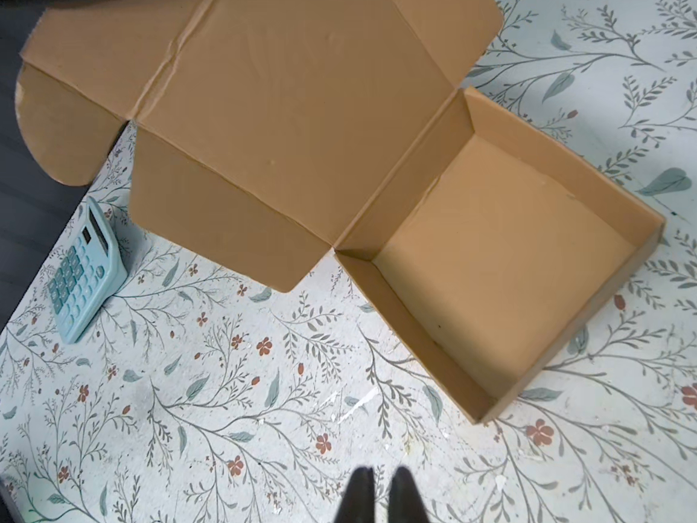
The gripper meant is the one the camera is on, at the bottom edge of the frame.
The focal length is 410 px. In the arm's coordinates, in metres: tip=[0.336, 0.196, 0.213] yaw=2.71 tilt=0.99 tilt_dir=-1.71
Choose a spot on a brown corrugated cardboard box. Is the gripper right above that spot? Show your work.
Brown corrugated cardboard box: at (315, 139)
Where the gripper would land: (386, 491)
Gap right in the image ≈ -0.077 m
Gap up in the image ≈ 0.179 m
Image right, in the arm's axes = (cos(yaw), sin(yaw)) = (cos(2.71), sin(2.71)) = (-0.908, 0.418)
Image up, in the arm's axes = (-sin(yaw), cos(yaw)) = (-0.418, -0.908)
Move = gap right · image right + gap up · image up = -0.077 · (-0.908, 0.418) + 0.179 · (-0.418, -0.908) = (-0.005, -0.195) m
New position = tip + move = (0.336, 0.196) + (-0.005, -0.195) = (0.331, 0.001) m
Distance to move = √((-0.005)² + (-0.195)²) = 0.195 m
Lined up (within 0.02 m)? 0.195 ≥ 0.02, so no
